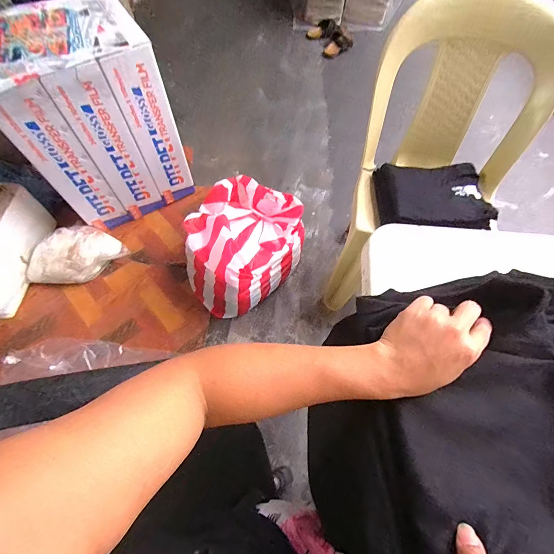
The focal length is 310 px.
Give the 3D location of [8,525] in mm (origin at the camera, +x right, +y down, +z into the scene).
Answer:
(-122, 113, 140)

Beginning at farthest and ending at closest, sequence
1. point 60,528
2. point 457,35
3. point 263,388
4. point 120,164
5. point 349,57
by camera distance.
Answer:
point 349,57
point 120,164
point 457,35
point 263,388
point 60,528

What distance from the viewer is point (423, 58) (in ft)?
2.912

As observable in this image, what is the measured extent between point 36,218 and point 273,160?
1.083m

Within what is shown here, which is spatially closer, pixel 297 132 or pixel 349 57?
pixel 297 132

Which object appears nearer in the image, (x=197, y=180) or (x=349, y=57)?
(x=197, y=180)

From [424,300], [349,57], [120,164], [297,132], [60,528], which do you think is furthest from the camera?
[349,57]

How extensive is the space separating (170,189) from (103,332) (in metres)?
0.665

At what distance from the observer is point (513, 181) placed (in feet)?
5.018

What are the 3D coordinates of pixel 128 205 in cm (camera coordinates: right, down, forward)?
(-63.8, -30.8, 132.3)

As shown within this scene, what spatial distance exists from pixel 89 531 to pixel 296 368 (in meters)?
0.198

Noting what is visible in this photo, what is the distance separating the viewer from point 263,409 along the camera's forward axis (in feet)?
1.030

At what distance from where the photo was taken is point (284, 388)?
311mm

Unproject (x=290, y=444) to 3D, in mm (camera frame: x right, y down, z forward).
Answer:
(45, 557, 1028)

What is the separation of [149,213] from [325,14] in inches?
73.63

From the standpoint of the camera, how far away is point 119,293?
4.175 ft

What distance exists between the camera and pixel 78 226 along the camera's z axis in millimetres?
1282

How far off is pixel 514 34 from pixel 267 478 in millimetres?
1094

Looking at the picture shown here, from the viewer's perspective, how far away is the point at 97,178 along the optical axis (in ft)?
3.758

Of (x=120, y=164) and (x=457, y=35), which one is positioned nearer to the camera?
(x=457, y=35)

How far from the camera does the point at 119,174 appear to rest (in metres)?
1.169

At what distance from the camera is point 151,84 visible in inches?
37.97

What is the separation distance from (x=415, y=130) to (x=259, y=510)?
99.5cm
